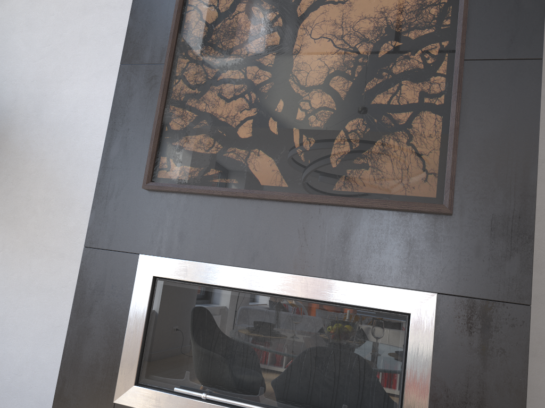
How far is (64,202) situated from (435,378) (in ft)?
5.80

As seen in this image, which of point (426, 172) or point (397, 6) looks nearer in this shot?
point (426, 172)

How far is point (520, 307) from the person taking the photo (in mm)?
1311

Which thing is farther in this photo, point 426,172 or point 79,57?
point 79,57

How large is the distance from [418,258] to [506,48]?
71 centimetres

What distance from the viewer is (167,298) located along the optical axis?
1.64 meters

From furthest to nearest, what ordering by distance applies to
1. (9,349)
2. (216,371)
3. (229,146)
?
1. (9,349)
2. (229,146)
3. (216,371)

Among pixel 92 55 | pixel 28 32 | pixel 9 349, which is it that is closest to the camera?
pixel 9 349

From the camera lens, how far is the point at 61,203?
7.31 feet

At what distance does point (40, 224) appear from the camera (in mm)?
2241

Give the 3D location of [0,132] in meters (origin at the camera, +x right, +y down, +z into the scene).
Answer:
(-1.40, -0.37, 2.43)

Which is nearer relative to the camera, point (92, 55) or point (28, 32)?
point (92, 55)

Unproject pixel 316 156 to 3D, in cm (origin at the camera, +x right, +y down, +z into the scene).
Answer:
(15, -16, 155)

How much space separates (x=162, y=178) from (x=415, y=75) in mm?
932

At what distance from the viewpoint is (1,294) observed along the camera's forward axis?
2.23 metres

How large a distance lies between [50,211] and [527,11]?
2.10 meters

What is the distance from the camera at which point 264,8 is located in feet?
5.63

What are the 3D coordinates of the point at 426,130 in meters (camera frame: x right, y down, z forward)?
(0.48, -0.23, 1.46)

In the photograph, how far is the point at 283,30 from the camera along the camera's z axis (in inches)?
65.9

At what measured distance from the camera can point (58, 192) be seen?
7.37 ft

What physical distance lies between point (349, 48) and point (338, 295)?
820 mm

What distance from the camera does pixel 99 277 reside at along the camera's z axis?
1.72 meters

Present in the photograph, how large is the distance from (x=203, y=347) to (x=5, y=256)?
1281 millimetres
